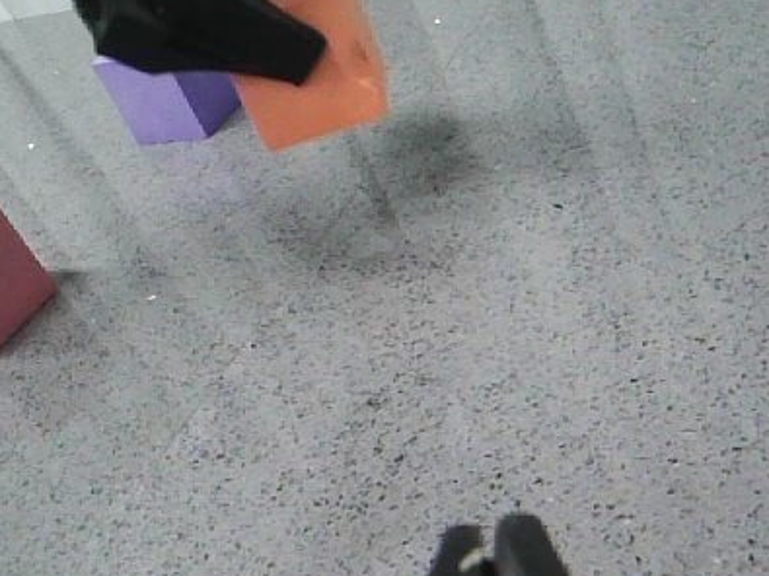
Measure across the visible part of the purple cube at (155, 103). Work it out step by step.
True size: about 7.6 cm
Opposite edges: (112, 98), (230, 114)
Apparent size = sqrt((230 - 112)^2 + (114 - 98)^2) = 119 px
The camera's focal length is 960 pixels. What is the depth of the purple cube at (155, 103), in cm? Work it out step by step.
Depth = focal length * true size / apparent size = 960 * 7.6 / 119 = 61.3 cm
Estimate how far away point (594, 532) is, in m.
0.300
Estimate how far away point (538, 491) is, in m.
0.319
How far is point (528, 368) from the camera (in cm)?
36.6
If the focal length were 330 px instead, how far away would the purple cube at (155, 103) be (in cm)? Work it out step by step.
Depth = focal length * true size / apparent size = 330 * 7.6 / 119 = 21.1 cm
